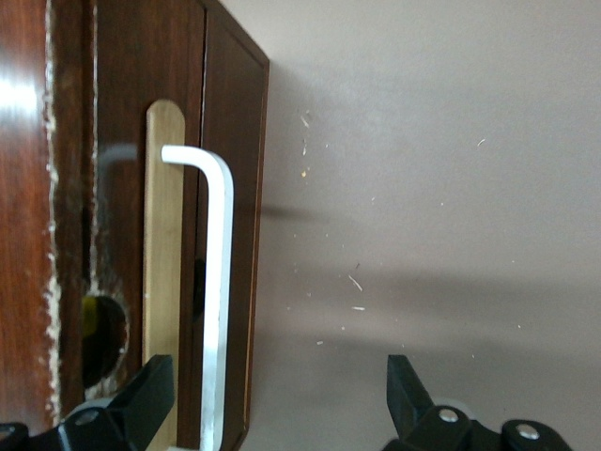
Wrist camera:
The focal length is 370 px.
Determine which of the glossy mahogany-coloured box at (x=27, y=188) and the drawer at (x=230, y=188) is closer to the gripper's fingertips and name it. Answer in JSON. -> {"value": "drawer"}
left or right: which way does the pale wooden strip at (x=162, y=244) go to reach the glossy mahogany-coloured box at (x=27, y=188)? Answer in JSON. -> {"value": "left"}
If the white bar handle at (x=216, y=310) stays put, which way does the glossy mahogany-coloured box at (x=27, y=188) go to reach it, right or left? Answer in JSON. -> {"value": "right"}
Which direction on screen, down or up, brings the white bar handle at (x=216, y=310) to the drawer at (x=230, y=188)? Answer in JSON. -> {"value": "up"}
